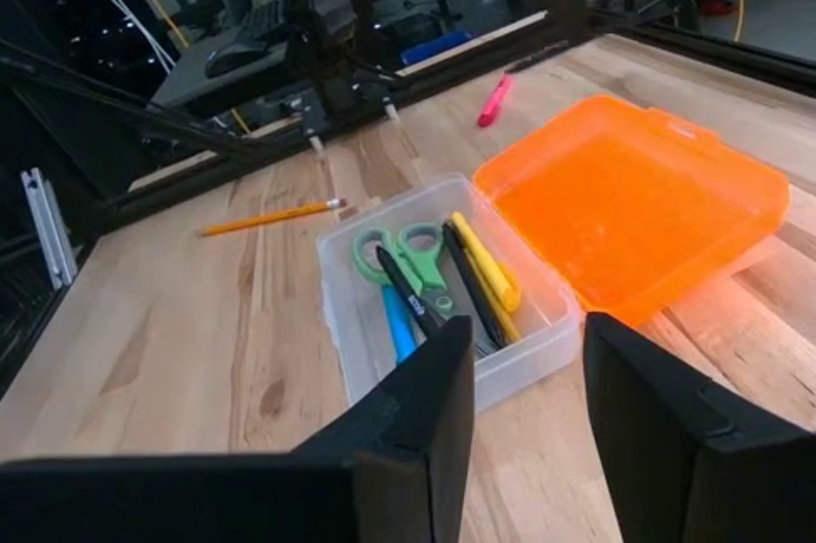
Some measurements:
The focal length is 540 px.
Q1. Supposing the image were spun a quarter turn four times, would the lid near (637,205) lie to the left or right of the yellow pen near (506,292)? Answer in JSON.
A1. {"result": "right"}

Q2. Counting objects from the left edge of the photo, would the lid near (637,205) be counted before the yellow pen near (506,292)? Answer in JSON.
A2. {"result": "no"}

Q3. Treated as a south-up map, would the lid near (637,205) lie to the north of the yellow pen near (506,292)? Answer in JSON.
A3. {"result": "no"}

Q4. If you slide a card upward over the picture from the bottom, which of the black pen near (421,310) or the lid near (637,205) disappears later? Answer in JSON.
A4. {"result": "the lid"}

